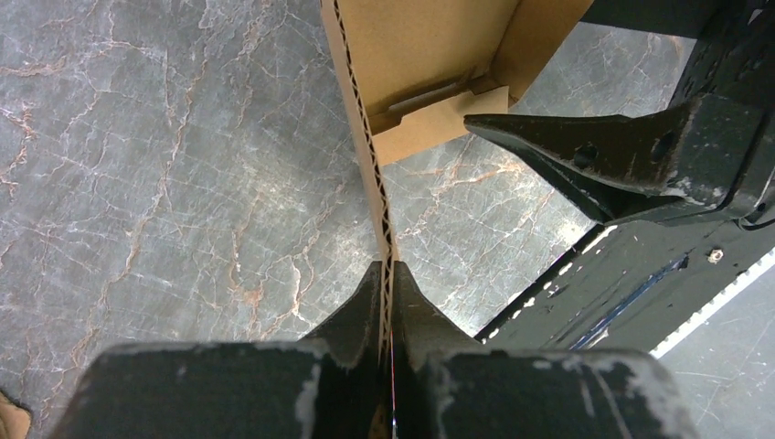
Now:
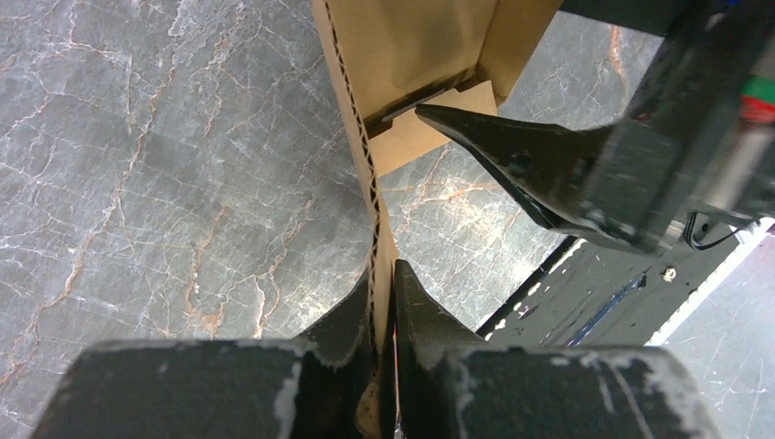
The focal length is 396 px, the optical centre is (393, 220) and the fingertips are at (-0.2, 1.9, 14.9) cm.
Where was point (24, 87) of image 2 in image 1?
[75, 86]
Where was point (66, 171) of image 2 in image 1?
[118, 163]
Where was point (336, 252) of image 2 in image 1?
[366, 234]
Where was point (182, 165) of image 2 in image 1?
[219, 154]
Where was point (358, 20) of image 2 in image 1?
[368, 13]
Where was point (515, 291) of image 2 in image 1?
[546, 270]
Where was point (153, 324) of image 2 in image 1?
[203, 298]
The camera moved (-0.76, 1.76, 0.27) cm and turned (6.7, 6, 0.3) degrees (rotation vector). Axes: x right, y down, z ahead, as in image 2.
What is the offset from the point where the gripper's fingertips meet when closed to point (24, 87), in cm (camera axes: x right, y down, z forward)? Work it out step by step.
Match in image 1: (75, 86)
Lens distortion: small
With the camera's turn undone = (75, 86) rotated by (-6.7, -6, -0.3) degrees = (12, 128)
Disparity in y = 128 - 87 = 41 px
Pixels from centre = 128 - 220 = -92 px
Depth = (focal length · move down - pixels from centre · move ahead) / disparity = (396 · 1.76 - (-92) · 0.27) / 41 = (696.96 - (-24.84)) / 41 = 721.8 / 41 = 17.6 cm
Right of the camera ≈ -16.6 cm
Down from the camera ≈ -6.0 cm
From the fingertips = (right, down, depth) - fingertips = (-16.6, -6.0, 17.6) - (-0.2, 1.9, 14.9) = (-16.4, -7.9, 2.7) cm
Would the fingertips close on that exact spot? no
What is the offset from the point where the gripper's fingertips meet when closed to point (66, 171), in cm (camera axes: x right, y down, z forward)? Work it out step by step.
Match in image 1: (118, 163)
Lens distortion: small
With the camera's turn undone = (118, 163) rotated by (-6.7, -6, -0.3) degrees = (55, 209)
Disparity in y = 209 - 171 = 38 px
Pixels from centre = 209 - 220 = -11 px
Depth = (focal length · move down - pixels from centre · move ahead) / disparity = (396 · 1.76 - (-11) · 0.27) / 38 = (696.96 - (-2.97)) / 38 = 699.93 / 38 = 18.4 cm
Right of the camera ≈ -15.4 cm
Down from the camera ≈ -2.3 cm
From the fingertips = (right, down, depth) - fingertips = (-15.4, -2.3, 18.4) - (-0.2, 1.9, 14.9) = (-15.2, -4.2, 3.5) cm
Would the fingertips close on that exact spot? no
